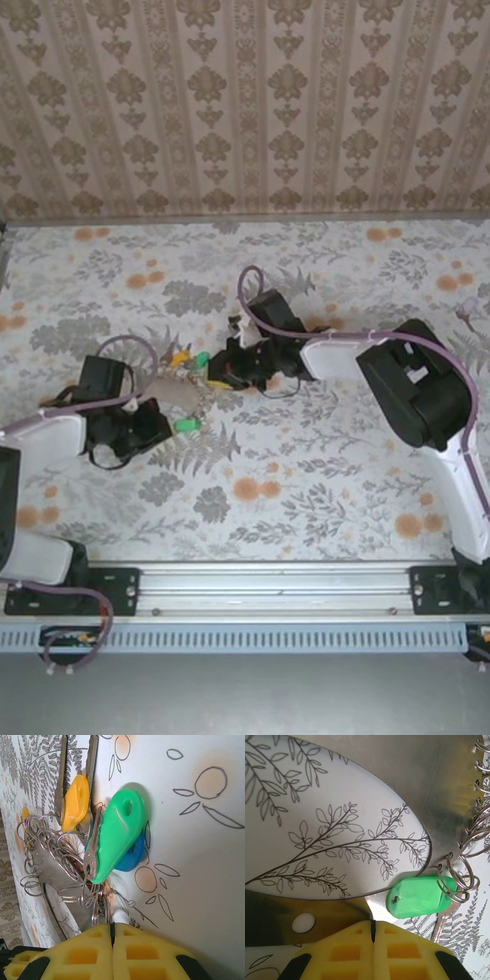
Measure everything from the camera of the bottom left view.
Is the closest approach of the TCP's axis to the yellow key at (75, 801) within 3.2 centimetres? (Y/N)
N
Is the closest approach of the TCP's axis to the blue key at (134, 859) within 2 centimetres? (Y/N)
N
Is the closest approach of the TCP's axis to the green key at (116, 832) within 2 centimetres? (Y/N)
N
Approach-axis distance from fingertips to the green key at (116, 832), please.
0.7 centimetres
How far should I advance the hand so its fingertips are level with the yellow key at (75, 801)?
3.9 centimetres
